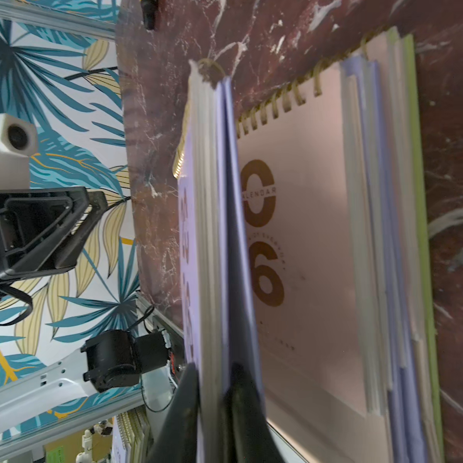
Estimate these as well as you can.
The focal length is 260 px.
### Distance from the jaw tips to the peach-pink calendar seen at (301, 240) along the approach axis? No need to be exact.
5 centimetres.

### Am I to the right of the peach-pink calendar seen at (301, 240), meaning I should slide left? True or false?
False.

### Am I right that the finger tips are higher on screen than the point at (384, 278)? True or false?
False.

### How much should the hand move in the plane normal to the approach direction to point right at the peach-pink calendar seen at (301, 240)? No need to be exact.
Right by 4 centimetres / up by 3 centimetres.

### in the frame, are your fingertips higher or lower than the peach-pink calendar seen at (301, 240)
Lower.

